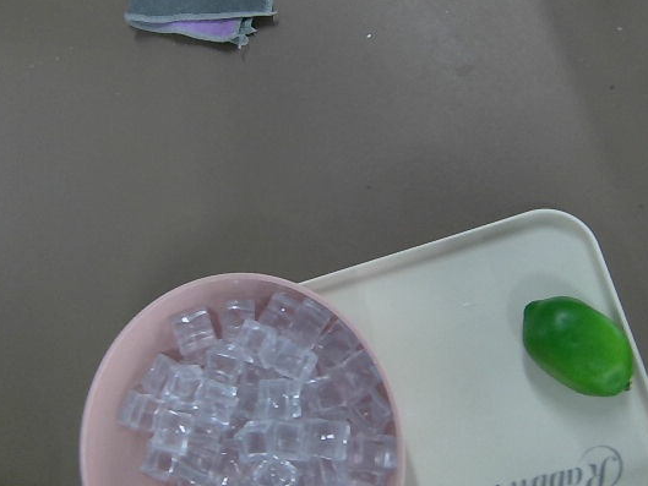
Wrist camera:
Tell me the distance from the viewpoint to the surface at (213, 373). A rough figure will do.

37 cm

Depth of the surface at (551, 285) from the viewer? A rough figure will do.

38 cm

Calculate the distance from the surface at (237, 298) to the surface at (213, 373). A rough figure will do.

5 cm

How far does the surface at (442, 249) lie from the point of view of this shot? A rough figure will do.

40 cm

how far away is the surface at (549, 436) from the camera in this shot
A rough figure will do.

37 cm

